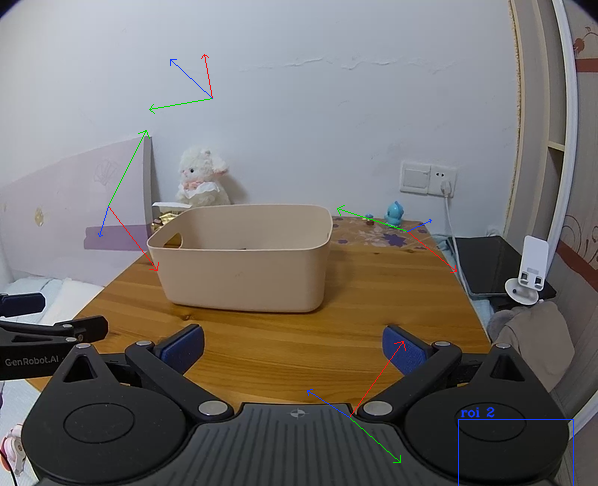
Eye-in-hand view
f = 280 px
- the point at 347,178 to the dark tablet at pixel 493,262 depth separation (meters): 0.146
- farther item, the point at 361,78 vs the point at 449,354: point at 361,78
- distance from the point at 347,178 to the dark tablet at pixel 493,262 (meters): 0.475
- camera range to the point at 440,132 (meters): 0.653
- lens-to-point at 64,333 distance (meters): 0.123
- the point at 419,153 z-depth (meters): 0.694
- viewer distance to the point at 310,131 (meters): 0.716
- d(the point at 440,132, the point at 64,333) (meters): 0.865
